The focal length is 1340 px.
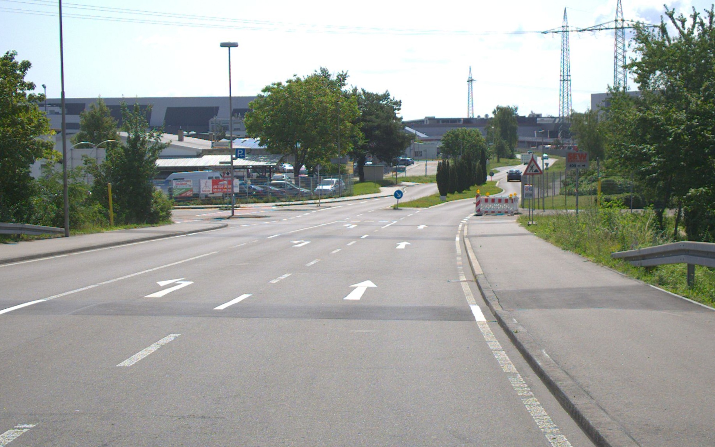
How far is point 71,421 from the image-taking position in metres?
8.96

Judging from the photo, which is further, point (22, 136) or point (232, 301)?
point (22, 136)

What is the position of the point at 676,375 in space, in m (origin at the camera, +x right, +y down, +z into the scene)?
(2.48, 1.18, 10.47)

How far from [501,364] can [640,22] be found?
30.1 metres

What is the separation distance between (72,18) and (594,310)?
2972 centimetres

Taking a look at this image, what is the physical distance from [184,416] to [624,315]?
7.80 metres

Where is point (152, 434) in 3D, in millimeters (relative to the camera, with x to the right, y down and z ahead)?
(-1298, 1324, 8488)

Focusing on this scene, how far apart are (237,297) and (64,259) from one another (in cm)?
1147

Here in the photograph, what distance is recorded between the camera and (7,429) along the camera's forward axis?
8.55 meters

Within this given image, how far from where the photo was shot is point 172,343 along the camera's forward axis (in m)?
13.7

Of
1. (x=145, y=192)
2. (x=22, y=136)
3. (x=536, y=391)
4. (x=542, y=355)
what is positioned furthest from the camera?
(x=145, y=192)

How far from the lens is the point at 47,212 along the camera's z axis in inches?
1715

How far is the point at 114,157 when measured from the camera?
68.4 m

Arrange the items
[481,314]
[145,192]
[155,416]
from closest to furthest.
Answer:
1. [155,416]
2. [481,314]
3. [145,192]

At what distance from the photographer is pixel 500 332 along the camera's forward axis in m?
15.2

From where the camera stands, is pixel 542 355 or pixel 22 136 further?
pixel 22 136

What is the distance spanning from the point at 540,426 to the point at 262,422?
1.86 metres

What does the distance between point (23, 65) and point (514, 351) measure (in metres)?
31.2

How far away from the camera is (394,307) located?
1819 cm

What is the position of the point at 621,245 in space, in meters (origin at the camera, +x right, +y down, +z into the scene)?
(5.62, 0.46, 28.56)

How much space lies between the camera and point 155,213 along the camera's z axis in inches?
2273

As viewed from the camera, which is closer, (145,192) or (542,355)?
(542,355)

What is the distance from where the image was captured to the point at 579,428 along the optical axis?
883 cm
